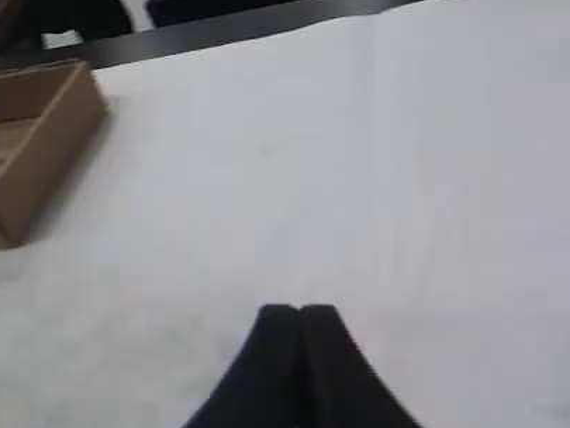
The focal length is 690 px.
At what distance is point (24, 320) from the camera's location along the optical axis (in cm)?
37.7

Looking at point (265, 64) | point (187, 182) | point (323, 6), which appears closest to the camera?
point (187, 182)

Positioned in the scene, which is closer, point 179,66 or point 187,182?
point 187,182

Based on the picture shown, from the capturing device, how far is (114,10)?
5.632ft

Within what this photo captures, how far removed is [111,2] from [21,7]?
21.3 cm

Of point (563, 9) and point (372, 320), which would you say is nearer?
point (372, 320)

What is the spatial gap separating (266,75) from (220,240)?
0.171 m

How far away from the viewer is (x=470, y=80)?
1.396 ft

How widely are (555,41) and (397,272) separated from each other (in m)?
0.210

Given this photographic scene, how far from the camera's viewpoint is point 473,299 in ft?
0.991

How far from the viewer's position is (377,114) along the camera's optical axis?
0.426 m

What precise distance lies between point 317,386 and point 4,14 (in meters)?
1.669

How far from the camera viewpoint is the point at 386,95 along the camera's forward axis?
44.0cm

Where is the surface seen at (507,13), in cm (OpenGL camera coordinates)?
(15.6, 14.1, -47.4)

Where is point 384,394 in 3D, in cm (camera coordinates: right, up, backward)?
(1.3, -2.3, -9.0)

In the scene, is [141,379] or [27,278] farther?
[27,278]

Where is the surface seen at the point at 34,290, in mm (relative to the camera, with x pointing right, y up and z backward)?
(-139, -42, -394)

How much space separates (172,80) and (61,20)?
51.89 inches

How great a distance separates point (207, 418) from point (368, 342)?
225mm

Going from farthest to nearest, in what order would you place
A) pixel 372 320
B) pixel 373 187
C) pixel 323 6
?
1. pixel 323 6
2. pixel 373 187
3. pixel 372 320

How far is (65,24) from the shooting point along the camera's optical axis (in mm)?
1724

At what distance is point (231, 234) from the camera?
1.248ft

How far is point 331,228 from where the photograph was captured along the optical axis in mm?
362
